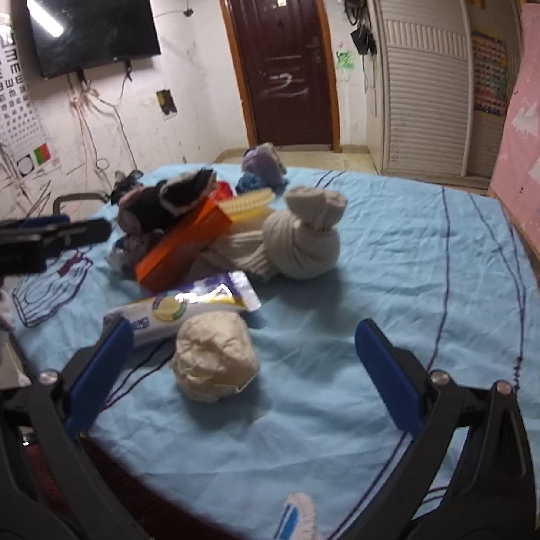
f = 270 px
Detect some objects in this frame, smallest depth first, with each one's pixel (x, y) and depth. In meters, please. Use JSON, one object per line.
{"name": "crumpled paper ball", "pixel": [215, 358], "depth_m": 0.132}
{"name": "toothpaste tube", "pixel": [158, 317], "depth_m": 0.174}
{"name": "beige cloth bundle", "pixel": [301, 241], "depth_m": 0.184}
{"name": "orange box", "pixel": [164, 265], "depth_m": 0.213}
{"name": "yellow plastic basket", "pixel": [244, 207], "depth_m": 0.241}
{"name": "purple cloth", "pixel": [263, 161], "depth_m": 0.320}

